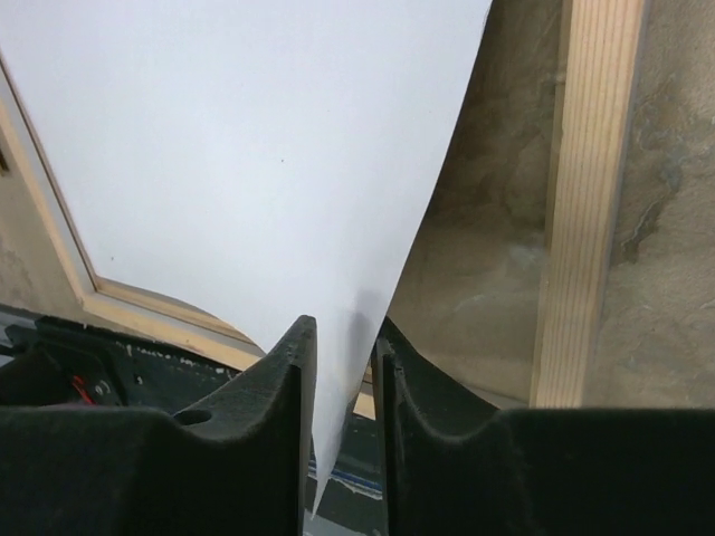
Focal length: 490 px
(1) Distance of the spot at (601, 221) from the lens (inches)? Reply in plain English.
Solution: From the viewpoint of this photo, the spot at (601, 221) is 5.4 in away.
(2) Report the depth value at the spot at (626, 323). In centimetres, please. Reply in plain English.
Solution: Along the camera's viewing axis, the spot at (626, 323) is 16.4 cm out.
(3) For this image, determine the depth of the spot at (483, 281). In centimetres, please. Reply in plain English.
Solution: The spot at (483, 281) is at a depth of 18.5 cm.
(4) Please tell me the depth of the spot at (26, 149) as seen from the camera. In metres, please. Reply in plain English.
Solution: Relative to the camera, the spot at (26, 149) sits at a depth of 0.299 m.
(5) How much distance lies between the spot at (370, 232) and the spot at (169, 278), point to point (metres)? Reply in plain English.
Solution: distance from the spot at (370, 232) to the spot at (169, 278) is roughly 0.161 m
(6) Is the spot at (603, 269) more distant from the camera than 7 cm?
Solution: Yes.
